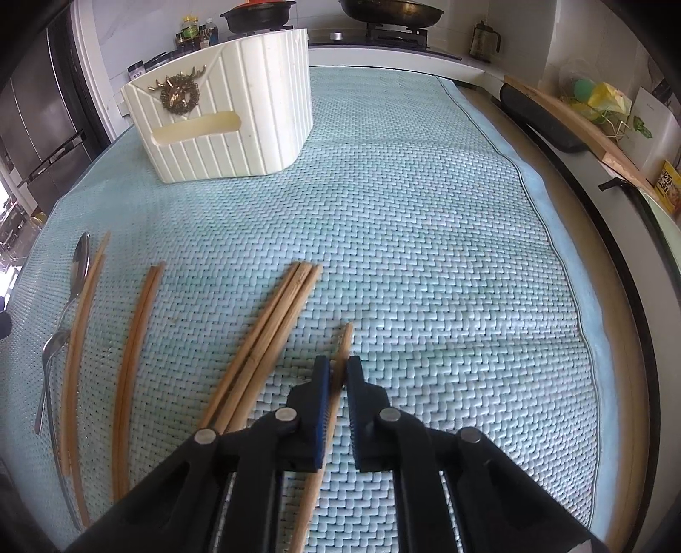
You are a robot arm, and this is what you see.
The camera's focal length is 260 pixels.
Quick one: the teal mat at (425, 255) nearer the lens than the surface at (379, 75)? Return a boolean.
True

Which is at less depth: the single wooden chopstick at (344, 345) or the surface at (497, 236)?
The single wooden chopstick at (344, 345)

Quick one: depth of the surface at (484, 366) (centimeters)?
Approximately 12 cm

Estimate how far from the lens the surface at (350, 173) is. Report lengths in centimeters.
Approximately 21 cm

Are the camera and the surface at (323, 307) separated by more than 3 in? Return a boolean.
True

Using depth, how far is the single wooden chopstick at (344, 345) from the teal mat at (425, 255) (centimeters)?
Approximately 8 cm

